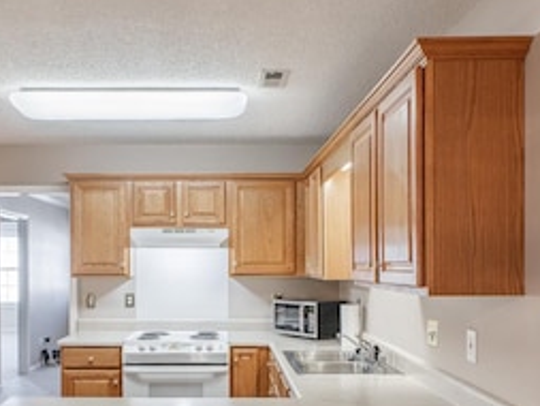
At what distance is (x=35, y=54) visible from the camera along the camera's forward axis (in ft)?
9.29

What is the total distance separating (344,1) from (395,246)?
0.96 m

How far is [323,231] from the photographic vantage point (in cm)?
381

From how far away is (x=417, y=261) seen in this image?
6.39ft

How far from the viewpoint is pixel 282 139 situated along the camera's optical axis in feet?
16.2

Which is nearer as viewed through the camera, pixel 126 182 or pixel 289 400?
pixel 289 400

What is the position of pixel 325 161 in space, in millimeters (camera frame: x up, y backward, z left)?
(222, -3749, -307)

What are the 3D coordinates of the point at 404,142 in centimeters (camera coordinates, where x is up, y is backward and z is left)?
(18, -213, -43)

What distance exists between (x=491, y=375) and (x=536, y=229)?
568 millimetres

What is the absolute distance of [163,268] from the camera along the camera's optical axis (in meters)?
4.99

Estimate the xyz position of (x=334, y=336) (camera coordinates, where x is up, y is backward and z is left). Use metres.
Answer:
(-1.02, -4.58, -0.47)

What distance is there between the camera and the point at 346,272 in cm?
334

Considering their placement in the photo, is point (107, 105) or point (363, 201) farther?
point (107, 105)

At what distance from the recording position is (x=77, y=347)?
432cm

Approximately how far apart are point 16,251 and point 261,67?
5815mm

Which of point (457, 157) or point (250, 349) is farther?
point (250, 349)

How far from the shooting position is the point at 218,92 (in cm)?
351

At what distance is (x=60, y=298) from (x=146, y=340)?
18.0 ft

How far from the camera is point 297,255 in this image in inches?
190

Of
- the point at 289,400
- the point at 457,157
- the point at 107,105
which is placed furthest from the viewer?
the point at 107,105

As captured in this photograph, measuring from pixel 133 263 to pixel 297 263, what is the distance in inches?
52.5

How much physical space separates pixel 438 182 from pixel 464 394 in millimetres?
894

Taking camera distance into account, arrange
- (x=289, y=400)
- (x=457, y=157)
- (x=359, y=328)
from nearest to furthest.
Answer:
1. (x=457, y=157)
2. (x=289, y=400)
3. (x=359, y=328)
